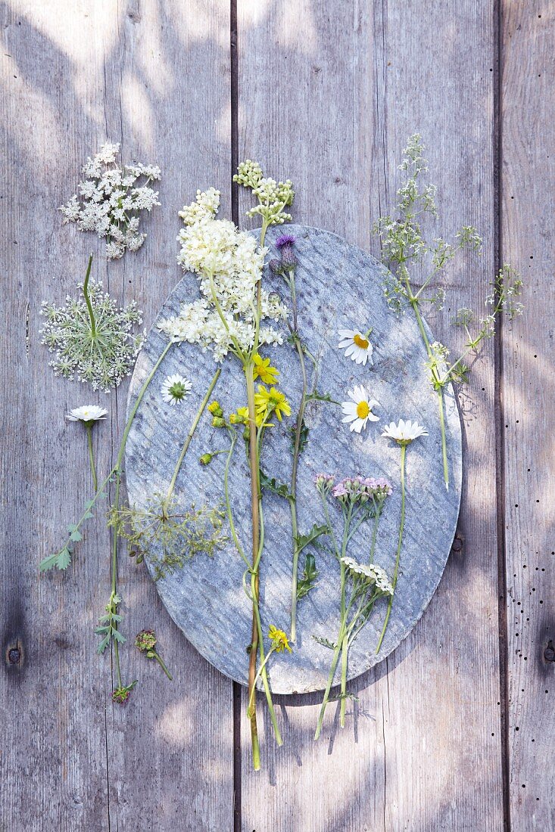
the long green stem located at [117, 483] observed depth: 71.1cm
camera-to-white wildflower located at [113, 200] distance: 72.3cm
depth reading for the gray oval stone tray located at [329, 448]: 72.2cm
camera-to-flower stem located at [254, 557] distance: 70.5cm
the spot at [267, 568] range from camera: 71.6cm
